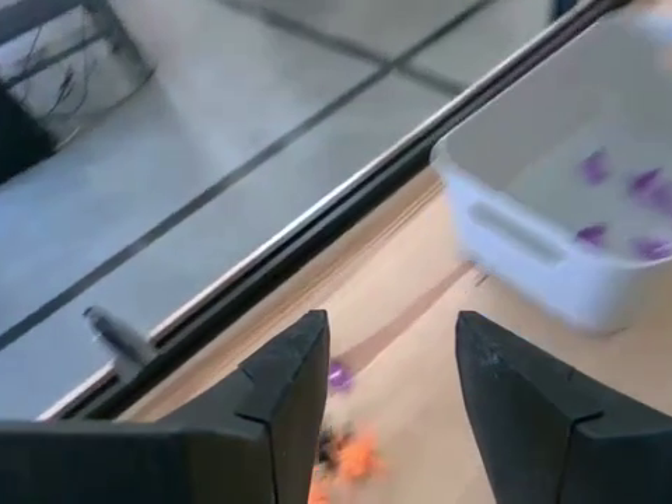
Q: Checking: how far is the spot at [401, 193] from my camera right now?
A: Approximately 0.370 m.
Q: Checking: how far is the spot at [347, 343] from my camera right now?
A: Approximately 0.298 m.
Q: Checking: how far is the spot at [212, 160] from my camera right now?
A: Approximately 2.064 m.
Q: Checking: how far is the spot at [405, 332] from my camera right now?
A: Approximately 0.292 m.
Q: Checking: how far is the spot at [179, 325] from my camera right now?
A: Approximately 0.328 m.
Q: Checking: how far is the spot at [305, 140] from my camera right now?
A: Approximately 1.959 m.
